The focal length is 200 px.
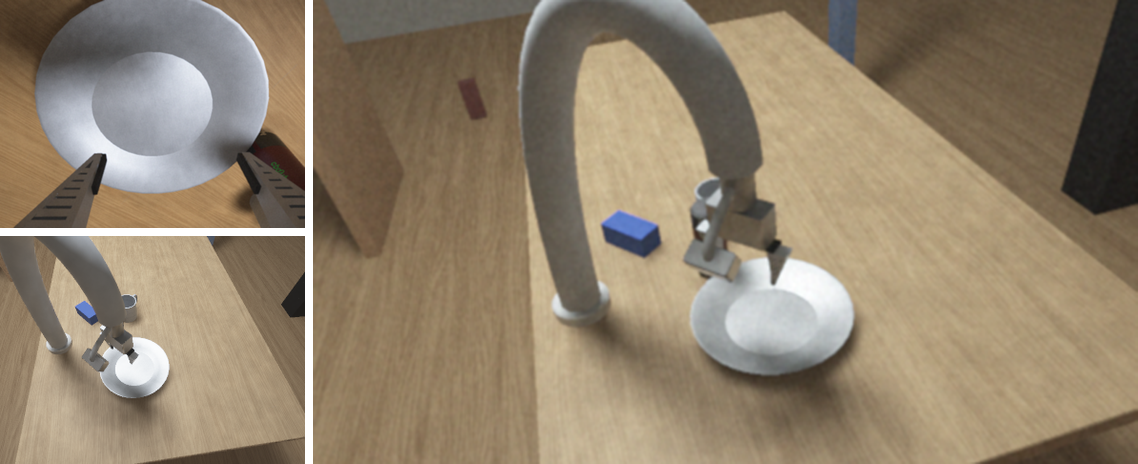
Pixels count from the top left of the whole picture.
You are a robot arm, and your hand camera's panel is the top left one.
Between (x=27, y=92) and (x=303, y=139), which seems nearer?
(x=27, y=92)

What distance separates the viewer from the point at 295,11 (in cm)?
18.2

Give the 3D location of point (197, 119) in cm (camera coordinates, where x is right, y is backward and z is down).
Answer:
(5.3, -23.8, 0.7)

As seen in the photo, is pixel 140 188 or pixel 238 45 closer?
pixel 238 45

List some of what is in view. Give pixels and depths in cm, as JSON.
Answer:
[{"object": "plate", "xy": [152, 92], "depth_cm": 21.9}]

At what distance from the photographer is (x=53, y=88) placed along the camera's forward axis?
20.0cm

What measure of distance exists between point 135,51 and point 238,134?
0.486ft

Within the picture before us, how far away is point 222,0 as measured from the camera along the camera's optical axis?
17.7cm

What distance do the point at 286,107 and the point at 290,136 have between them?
0.047 meters

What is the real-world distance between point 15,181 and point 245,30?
357mm

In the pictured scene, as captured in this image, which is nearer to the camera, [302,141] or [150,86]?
[150,86]

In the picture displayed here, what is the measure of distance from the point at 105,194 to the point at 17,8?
0.263 m

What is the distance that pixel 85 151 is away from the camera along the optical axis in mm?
249

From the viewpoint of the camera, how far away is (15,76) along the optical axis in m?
0.213

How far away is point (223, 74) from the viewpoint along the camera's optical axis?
7.99 inches

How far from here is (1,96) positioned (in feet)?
0.736

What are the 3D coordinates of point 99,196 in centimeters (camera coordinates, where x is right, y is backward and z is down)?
(-8.3, -31.8, 13.1)

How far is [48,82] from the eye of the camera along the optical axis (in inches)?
7.66
